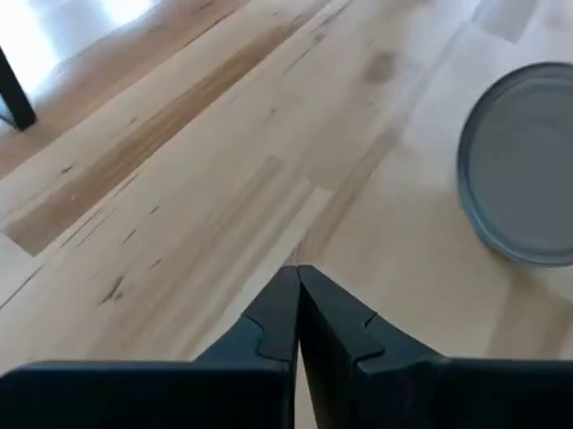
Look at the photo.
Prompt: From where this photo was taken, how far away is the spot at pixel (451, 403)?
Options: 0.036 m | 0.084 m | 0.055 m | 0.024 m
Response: 0.036 m

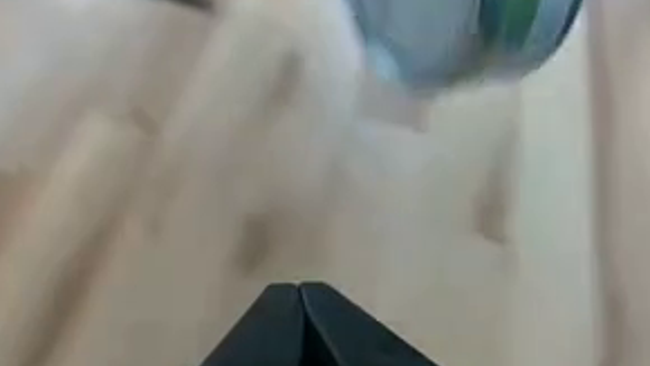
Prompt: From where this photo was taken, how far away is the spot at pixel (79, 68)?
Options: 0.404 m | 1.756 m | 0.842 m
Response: 0.404 m

